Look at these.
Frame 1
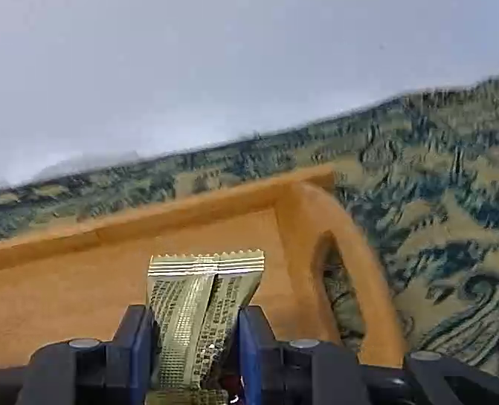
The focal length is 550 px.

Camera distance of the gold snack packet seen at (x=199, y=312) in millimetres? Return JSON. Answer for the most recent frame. {"estimate_mm": 134}
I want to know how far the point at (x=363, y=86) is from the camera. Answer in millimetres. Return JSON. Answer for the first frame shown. {"estimate_mm": 576}
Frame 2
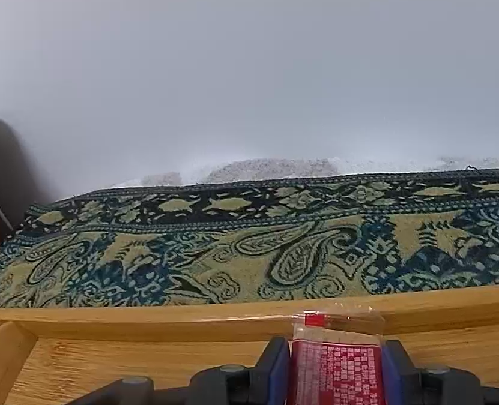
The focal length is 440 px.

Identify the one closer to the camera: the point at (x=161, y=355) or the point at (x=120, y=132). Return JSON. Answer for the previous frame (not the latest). {"estimate": "point at (x=161, y=355)"}
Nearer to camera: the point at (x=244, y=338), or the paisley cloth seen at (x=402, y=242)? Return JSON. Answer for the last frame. {"estimate": "point at (x=244, y=338)"}
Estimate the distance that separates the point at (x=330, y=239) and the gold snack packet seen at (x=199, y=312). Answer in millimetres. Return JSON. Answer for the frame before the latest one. {"estimate_mm": 155}
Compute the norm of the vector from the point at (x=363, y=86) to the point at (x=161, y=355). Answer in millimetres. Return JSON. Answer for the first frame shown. {"estimate_mm": 494}
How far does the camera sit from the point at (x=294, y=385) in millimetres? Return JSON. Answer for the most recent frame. {"estimate_mm": 129}
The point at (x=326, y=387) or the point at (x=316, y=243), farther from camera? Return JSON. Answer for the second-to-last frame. {"estimate": "point at (x=316, y=243)"}
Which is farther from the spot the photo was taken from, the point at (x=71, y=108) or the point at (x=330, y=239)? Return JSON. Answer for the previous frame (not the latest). {"estimate": "point at (x=71, y=108)"}
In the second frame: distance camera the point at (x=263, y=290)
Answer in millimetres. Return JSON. {"estimate_mm": 263}
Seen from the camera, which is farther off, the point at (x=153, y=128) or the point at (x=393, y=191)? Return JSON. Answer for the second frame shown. {"estimate": "point at (x=153, y=128)"}
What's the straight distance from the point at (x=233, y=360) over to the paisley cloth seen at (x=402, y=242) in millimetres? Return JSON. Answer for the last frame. {"estimate_mm": 133}
